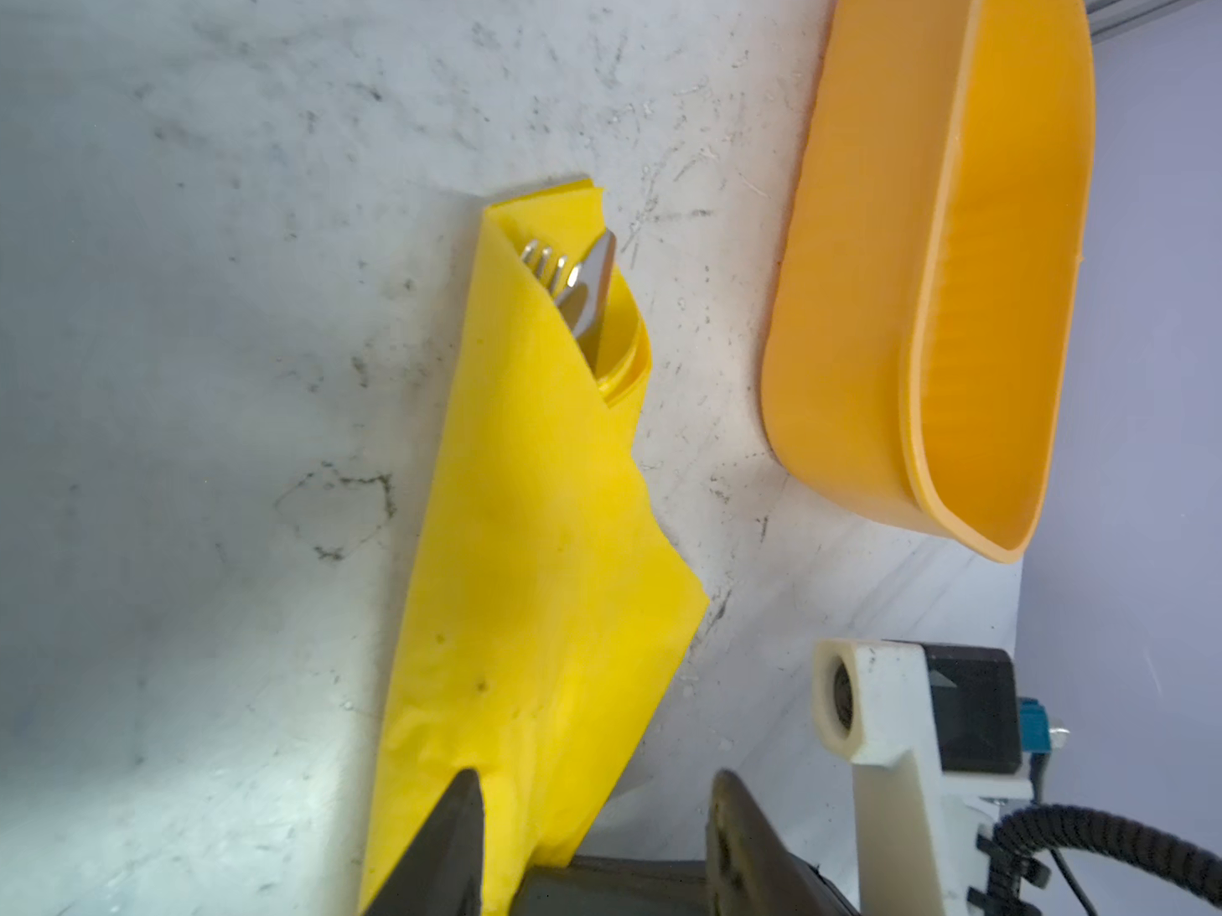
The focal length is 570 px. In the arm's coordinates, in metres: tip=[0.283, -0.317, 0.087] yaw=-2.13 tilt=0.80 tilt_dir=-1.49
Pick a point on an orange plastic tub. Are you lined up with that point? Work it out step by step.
Orange plastic tub: pixel (933, 244)
Spot straight below the gripper: (459, 711)
Error right in the picture ≈ 0.128 m
Error up in the picture ≈ 0.116 m
Picture right, in the arm's axes = (cos(yaw), sin(yaw)) = (cos(-2.13), sin(-2.13)) = (-0.531, -0.848)
Picture up, in the arm's axes = (-sin(yaw), cos(yaw)) = (0.848, -0.531)
Move = error right × picture right + error up × picture up = 0.128 × (-0.531, -0.848) + 0.116 × (0.848, -0.531) = (0.030, -0.170) m
Goal = tip + move = (0.283, -0.317) + (0.030, -0.170) = (0.313, -0.487) m
Distance to move = √(0.030² + (-0.170)²) = 0.173 m
Lined up (within 0.02 m)? 0.173 ≥ 0.02, so no
